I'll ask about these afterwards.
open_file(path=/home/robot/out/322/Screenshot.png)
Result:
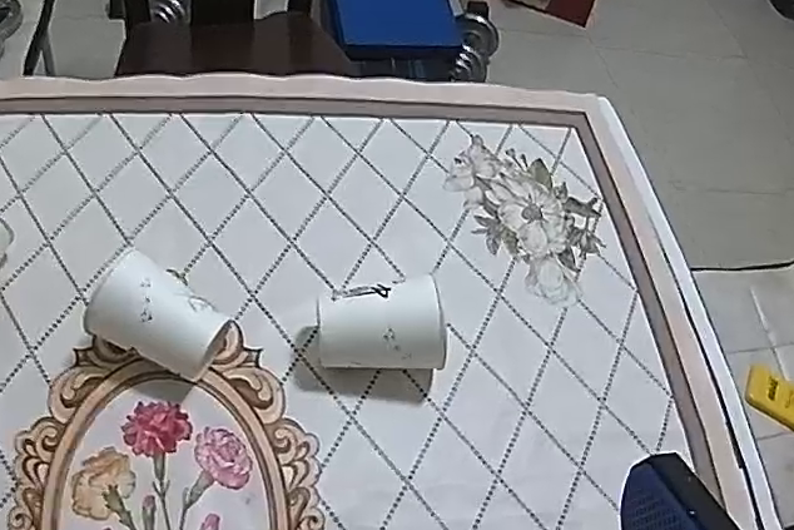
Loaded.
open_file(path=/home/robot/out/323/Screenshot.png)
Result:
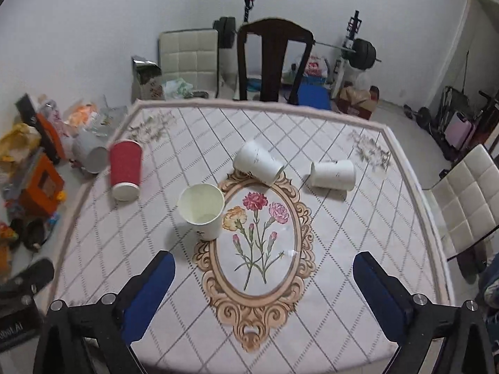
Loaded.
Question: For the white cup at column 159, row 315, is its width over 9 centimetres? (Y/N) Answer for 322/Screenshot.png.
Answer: N

